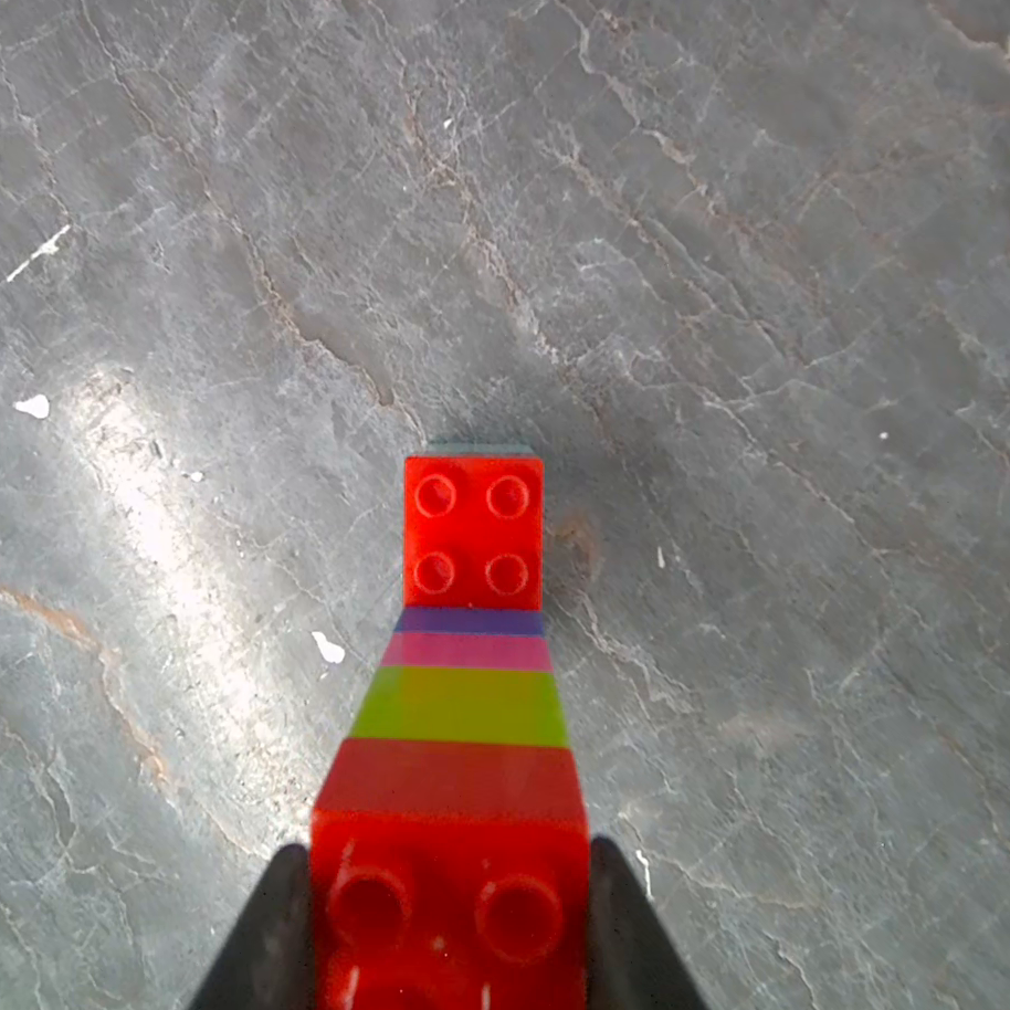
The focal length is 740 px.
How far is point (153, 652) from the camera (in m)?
0.234
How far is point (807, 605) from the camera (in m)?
0.219
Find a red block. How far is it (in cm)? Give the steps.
Pixel: (476, 497)
Edges: (405, 531), (542, 533)
Span in the image = √((542 − 405)² + (533 − 531)²) = 137 px
Real span ≈ 3.1 cm
Distance = focal length × real span ÷ span in the image = 740 × 3.1 ÷ 137 = 16.7 cm
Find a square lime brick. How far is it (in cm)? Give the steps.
Pixel: (476, 705)
Edges: (364, 700), (561, 709)
Span in the image = √((561 − 364)² + (709 − 700)²) = 197 px
Real span ≈ 3.1 cm
Distance = focal length × real span ÷ span in the image = 740 × 3.1 ÷ 197 = 11.6 cm
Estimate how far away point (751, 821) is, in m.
0.224
